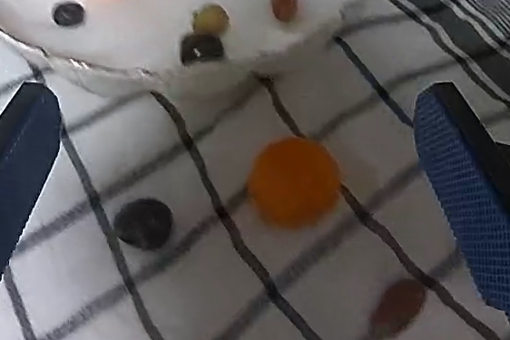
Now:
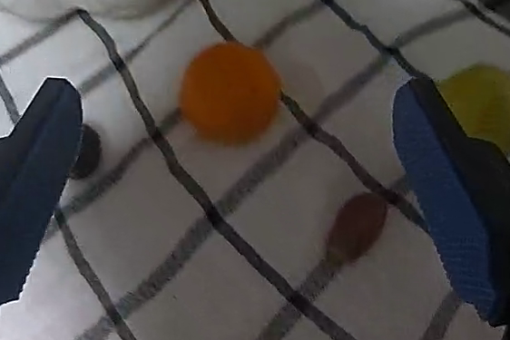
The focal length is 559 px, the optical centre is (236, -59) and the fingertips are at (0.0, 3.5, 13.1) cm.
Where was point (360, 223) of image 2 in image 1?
[401, 304]
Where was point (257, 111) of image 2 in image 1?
[315, 197]
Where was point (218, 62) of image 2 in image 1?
[285, 153]
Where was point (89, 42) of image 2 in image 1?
[159, 119]
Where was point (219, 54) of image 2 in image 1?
[286, 147]
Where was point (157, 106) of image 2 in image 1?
[224, 188]
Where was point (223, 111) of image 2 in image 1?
[290, 201]
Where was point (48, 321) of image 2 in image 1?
out of view
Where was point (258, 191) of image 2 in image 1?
[312, 271]
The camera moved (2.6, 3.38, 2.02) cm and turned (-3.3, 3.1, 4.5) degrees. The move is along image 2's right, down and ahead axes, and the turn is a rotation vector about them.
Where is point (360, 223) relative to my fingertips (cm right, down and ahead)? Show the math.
Same point in image 1: (401, 304)
Lens distortion: too large to triangulate
Estimated depth ≈ 19.5 cm
Right of the camera ≈ 4.8 cm
Down from the camera ≈ 11.0 cm
From the fingertips = (right, down, depth) - fingertips = (4.8, 11.0, 19.5) - (0.0, 3.5, 13.1) = (4.8, 7.5, 6.4) cm
Would the fingertips close on that exact spot? no
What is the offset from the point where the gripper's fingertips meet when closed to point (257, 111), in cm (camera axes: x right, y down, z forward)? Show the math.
Same point in image 1: (315, 197)
Lens distortion: too large to triangulate
Estimated depth ≈ 23.2 cm
Right of the camera ≈ 0.9 cm
Down from the camera ≈ 7.3 cm
From the fingertips = (right, down, depth) - fingertips = (0.9, 7.3, 23.2) - (0.0, 3.5, 13.1) = (0.9, 3.8, 10.1) cm
Would the fingertips close on that exact spot? no
